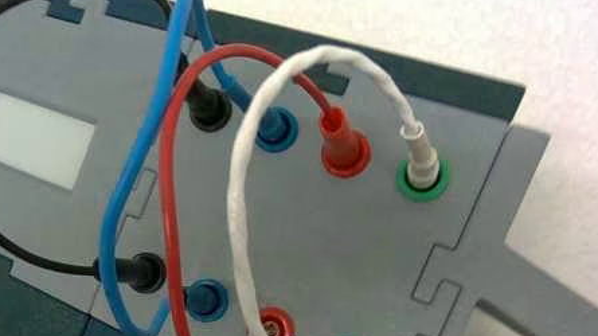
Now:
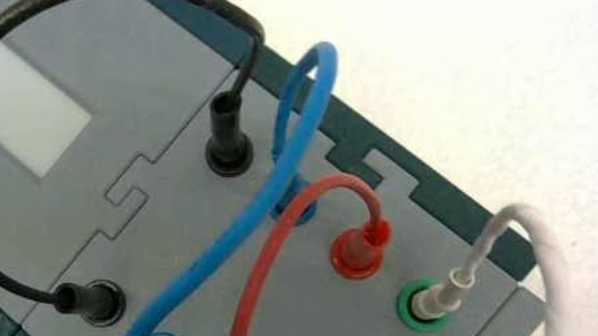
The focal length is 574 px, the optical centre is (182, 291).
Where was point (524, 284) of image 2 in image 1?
[516, 121]
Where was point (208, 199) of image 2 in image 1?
[205, 155]
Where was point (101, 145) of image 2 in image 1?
[108, 145]
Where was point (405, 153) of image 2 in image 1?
[362, 49]
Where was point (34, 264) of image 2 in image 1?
[85, 260]
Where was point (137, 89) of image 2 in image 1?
[122, 89]
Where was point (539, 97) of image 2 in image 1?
out of view
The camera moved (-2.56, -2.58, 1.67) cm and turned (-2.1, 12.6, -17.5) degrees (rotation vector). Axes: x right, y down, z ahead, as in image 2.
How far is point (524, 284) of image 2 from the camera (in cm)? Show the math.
In image 1: (516, 121)
Lens distortion: small
Corrected for the turn = (516, 121) rotated by (2.1, -12.6, 17.5) degrees = (401, 197)
Parallax in x = 401 - 524 = -123 px
Pixels from centre = 401 - 182 = 219 px
Depth = (focal length × move right - pixels from centre × move ahead) / parallax = (574 × (-2.56) - 219 × 1.67) / (-123) = (-1469.44 - 365.73) / (-123) = -1835.17 / (-123) = 14.9 cm
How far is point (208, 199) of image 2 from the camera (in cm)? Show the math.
In image 1: (205, 155)
Lens distortion: small
Corrected for the turn = (205, 155) rotated by (2.1, -12.6, 17.5) degrees = (123, 126)
Parallax in x = 123 - 208 = -85 px
Pixels from centre = 123 - 182 = -59 px
Depth = (focal length × move right - pixels from centre × move ahead) / parallax = (574 × (-2.56) - (-59) × 1.67) / (-85) = (-1469.44 - (-98.53)) / (-85) = -1370.91 / (-85) = 16.1 cm
